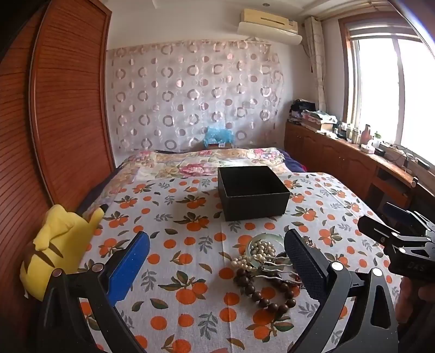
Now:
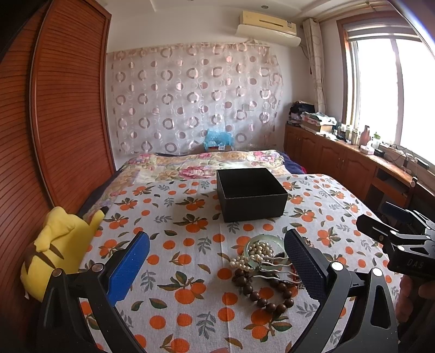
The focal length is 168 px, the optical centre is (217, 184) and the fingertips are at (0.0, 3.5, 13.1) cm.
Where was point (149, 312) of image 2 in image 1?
[150, 313]
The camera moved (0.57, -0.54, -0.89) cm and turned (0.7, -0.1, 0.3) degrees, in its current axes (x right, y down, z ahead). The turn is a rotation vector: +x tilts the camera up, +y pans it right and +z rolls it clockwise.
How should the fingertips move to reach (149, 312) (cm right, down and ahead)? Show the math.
In image 1: (150, 313)
Lens distortion: too large to triangulate
Depth by eye ~ 15.6 cm
Right of the camera ~ -8.7 cm
Down from the camera ~ 16.6 cm
Offset = (right, down, depth) - fingertips = (-8.7, 16.6, 15.6) - (0.0, 3.5, 13.1) = (-8.7, 13.1, 2.5) cm
Would closing now pinch that exact spot? no
